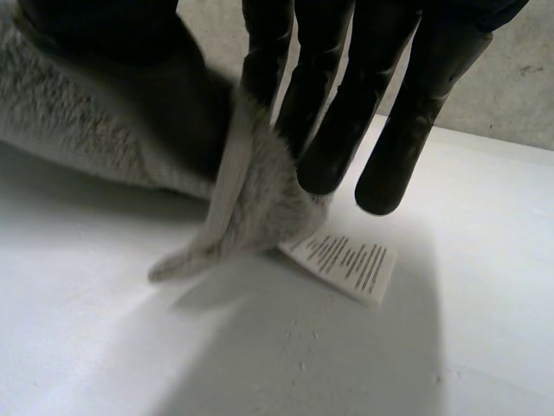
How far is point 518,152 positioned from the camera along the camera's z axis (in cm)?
48.0

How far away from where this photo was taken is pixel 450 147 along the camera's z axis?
462 millimetres

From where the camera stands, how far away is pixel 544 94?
0.506 metres

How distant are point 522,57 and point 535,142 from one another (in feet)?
0.430

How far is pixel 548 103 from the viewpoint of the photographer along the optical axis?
508 millimetres

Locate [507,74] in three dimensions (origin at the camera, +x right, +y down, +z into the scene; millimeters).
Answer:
(355, -199, 513)

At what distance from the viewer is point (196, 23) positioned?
66.8 centimetres

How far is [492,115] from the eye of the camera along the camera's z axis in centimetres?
53.9

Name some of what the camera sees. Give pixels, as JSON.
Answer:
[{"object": "white printed care label", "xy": [346, 261]}]

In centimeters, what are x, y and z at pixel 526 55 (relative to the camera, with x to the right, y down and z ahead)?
(37.2, -22.0, 49.8)

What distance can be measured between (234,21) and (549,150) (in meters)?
0.577

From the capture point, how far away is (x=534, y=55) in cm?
49.4

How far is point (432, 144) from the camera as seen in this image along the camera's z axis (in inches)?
18.24
